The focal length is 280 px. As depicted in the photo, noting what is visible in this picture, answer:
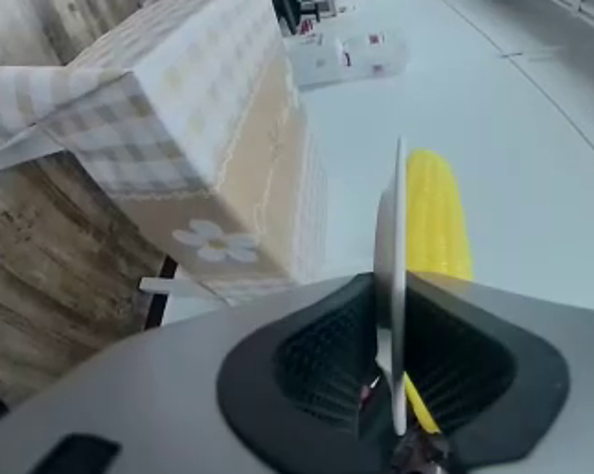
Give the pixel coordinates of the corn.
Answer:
(438,215)

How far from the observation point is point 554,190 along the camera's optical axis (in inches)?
33.98

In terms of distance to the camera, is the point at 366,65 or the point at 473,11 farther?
the point at 473,11

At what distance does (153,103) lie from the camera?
303 mm

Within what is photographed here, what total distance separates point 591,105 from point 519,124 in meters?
0.591

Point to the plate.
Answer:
(388, 226)

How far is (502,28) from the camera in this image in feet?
4.941

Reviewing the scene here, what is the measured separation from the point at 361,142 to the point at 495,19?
2178 mm

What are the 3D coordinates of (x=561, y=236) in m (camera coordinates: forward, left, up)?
(0.789, -0.982, -0.082)

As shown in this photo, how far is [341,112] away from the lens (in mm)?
1502

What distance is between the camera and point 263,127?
603 millimetres

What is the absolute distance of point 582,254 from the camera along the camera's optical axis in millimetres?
729

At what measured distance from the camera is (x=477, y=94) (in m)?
1.250

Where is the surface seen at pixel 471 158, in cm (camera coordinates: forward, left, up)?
(107.9, -79.9, 32.2)

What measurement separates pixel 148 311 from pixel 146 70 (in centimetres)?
115.2

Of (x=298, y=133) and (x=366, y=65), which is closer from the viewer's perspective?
(x=298, y=133)

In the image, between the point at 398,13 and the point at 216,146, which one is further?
the point at 398,13

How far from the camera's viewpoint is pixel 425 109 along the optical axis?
1.316 metres

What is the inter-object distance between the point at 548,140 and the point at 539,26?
1.754m
